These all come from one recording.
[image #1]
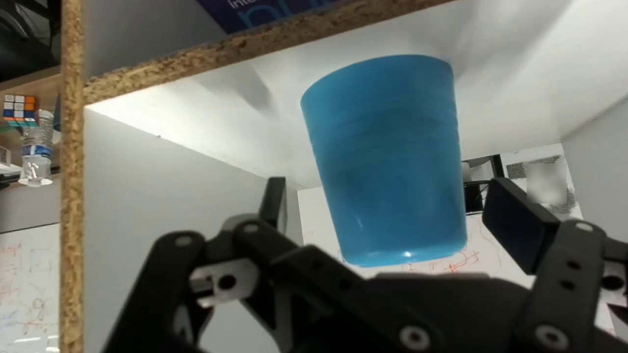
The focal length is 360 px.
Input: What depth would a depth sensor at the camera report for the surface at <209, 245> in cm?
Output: 10.8cm.
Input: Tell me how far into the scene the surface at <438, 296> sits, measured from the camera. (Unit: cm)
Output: 8.8cm.
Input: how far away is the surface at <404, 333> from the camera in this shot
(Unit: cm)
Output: 6.8cm.
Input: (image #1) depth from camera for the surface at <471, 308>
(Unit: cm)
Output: 8.5cm.
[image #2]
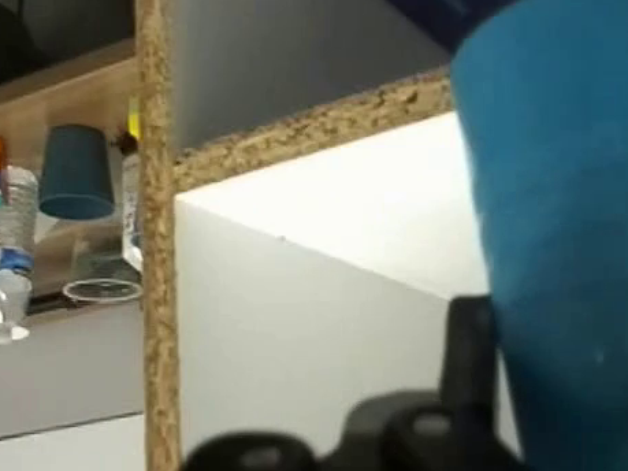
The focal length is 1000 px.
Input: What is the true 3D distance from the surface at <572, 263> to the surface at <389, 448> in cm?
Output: 3.6cm.
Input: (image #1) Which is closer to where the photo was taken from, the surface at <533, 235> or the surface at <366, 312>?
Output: The surface at <366, 312>.
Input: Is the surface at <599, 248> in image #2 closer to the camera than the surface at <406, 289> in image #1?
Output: No.
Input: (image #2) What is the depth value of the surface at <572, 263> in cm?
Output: 13.1cm.
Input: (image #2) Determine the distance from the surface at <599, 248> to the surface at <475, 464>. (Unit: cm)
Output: 3.6cm.
